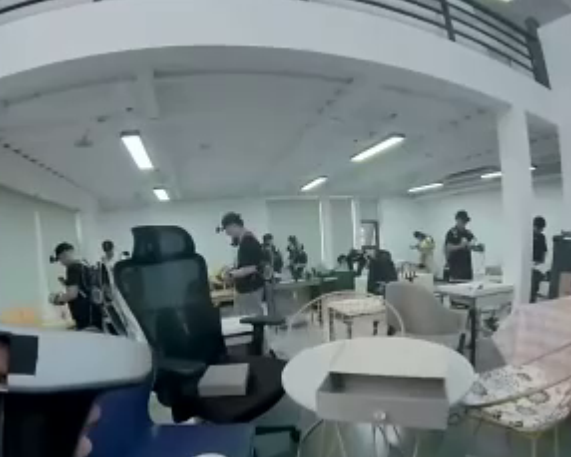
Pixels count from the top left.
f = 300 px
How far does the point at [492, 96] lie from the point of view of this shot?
around 2.69 metres
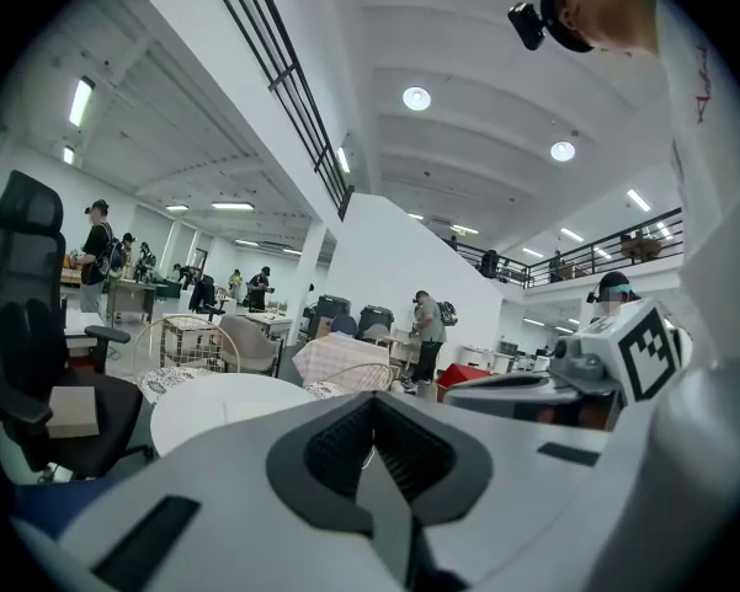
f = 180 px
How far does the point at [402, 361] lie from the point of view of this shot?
around 3.66 metres
